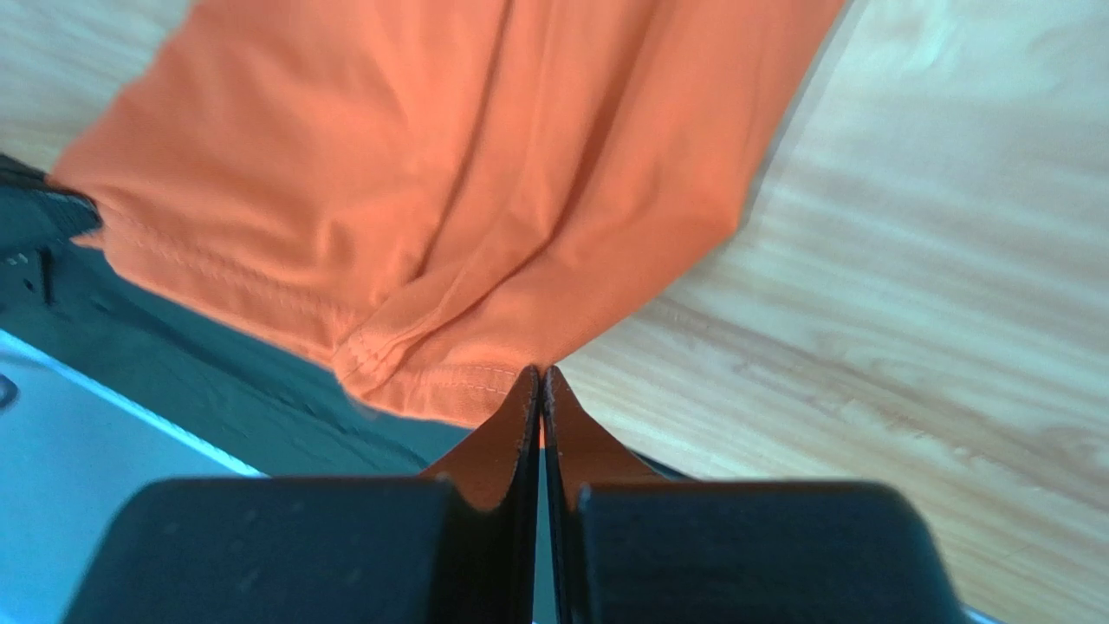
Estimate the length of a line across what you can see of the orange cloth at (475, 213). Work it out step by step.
Physical span ≈ 20.9 cm
Edge pixels: (100, 213), (739, 213)
Apparent span = 739 - 100 = 639 px
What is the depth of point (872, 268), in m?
0.180
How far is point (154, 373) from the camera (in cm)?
31.9
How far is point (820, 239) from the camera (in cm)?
18.2
